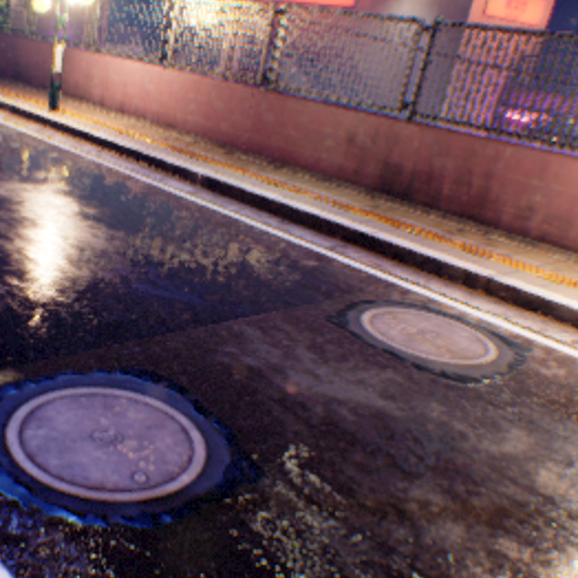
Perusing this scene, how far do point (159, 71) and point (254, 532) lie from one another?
11107 mm

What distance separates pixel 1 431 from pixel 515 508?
266 cm

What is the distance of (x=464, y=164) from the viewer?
31.0ft

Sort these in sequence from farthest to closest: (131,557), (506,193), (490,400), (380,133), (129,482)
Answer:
(380,133)
(506,193)
(490,400)
(129,482)
(131,557)

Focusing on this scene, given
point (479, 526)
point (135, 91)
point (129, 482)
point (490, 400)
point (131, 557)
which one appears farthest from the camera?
point (135, 91)

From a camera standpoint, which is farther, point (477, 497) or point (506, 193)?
point (506, 193)

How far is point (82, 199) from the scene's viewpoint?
26.2 feet

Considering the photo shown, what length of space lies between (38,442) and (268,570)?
4.27 ft

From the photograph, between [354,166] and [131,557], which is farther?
[354,166]

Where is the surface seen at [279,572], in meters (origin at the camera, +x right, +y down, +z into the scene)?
(-0.06, 1.19, 2.98)

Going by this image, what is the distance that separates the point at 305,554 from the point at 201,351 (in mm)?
1959

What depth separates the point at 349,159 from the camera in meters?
10.5

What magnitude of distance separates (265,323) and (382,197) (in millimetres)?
4969

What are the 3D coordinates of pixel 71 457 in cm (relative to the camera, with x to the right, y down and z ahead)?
(-108, 84, 334)

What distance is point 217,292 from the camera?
5.99m

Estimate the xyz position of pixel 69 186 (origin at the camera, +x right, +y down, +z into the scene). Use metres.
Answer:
(-2.74, -1.28, 8.46)

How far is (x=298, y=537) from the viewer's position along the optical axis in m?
3.24

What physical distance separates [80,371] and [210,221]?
4185mm

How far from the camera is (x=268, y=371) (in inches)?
188

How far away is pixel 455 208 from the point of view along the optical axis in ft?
31.5

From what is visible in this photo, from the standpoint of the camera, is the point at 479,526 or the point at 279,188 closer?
the point at 479,526

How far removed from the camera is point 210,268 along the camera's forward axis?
6.57 m

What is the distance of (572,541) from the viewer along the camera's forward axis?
376 cm
